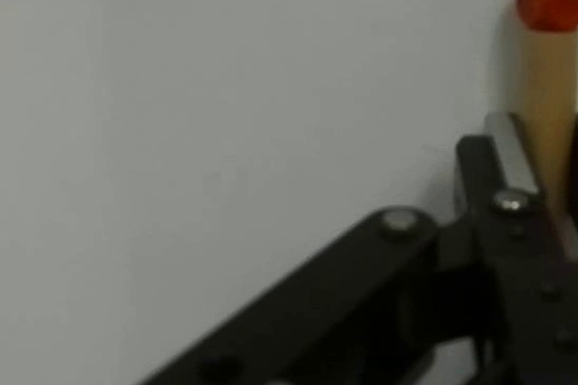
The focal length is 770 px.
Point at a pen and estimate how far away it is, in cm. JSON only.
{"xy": [551, 73], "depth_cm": 15.9}
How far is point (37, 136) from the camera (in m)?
0.184
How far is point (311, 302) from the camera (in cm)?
10.2
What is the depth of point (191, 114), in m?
0.179
